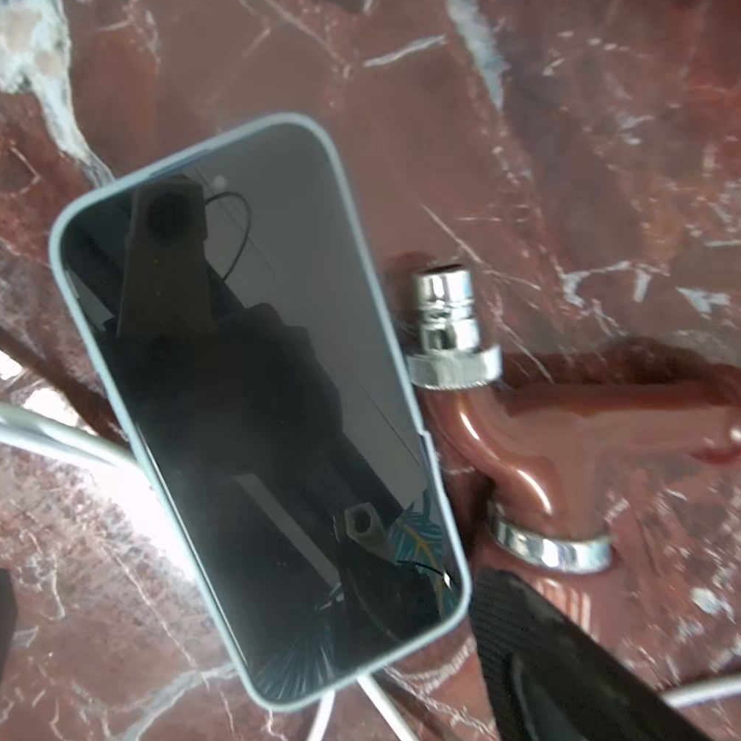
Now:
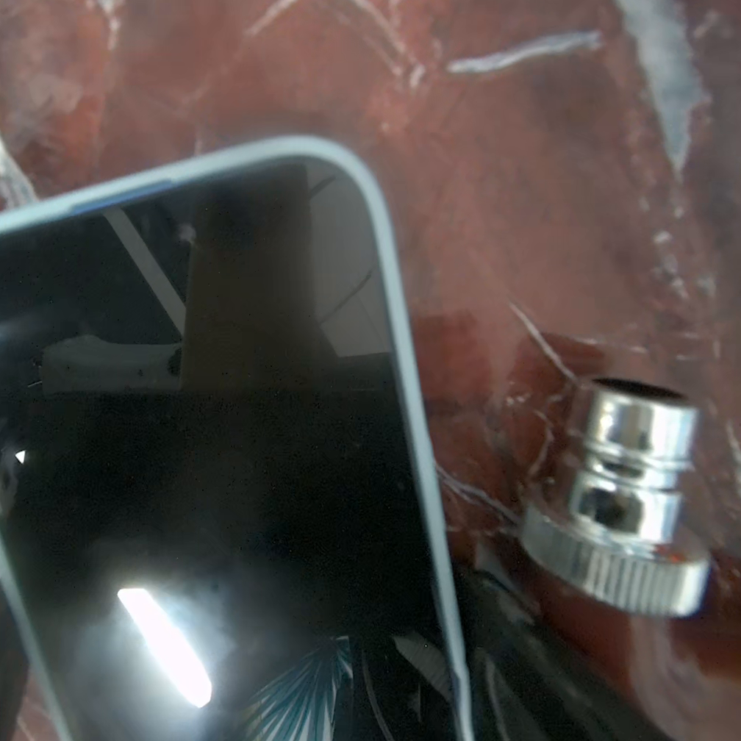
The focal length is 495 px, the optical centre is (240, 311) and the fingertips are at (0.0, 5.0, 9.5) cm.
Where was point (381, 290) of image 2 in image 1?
[340, 204]
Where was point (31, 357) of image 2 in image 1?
[132, 277]
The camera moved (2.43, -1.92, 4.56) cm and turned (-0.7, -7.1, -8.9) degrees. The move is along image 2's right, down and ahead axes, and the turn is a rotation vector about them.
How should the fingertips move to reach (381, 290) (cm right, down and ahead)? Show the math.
Same point in image 1: (340, 204)
Lens distortion: small, but non-square pixels can throw off triangulation
Depth ~ 7.8 cm
Right of the camera = (x - centre x) * depth / focal length = (381 - 240) * 7.8 / 495 = 2.2 cm
Down from the camera = (y - centre y) * depth / focal length = (290 - 311) * 7.8 / 495 = -0.3 cm
From the fingertips = (right, down, depth) - fingertips = (2.2, -0.3, 7.8) - (0.0, 5.0, 9.5) = (2.2, -5.3, -1.7) cm
Would the fingertips close on that exact spot? no
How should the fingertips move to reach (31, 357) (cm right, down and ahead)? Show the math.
Same point in image 1: (132, 277)
Lens distortion: small
Corrected for the turn = (132, 277) rotated by (0.7, 7.1, 8.9) degrees = (201, 260)
Parallax in x = 201 - 31 = 170 px
Pixels from centre = 201 - 240 = -39 px
Depth = (focal length * move right - pixels from centre * move ahead) / parallax = (495 * 2.43 - (-39) * 4.56) / 170 = (1202.85 - (-177.84)) / 170 = 1380.69 / 170 = 8.1 cm
Right of the camera = (x - centre x) * depth / focal length = (31 - 240) * 8.1 / 495 = -3.4 cm
Down from the camera = (y - centre y) * depth / focal length = (357 - 311) * 8.1 / 495 = 0.8 cm
From the fingertips = (right, down, depth) - fingertips = (-3.4, 0.8, 8.1) - (0.0, 5.0, 9.5) = (-3.4, -4.2, -1.4) cm
Would the fingertips close on that exact spot? no
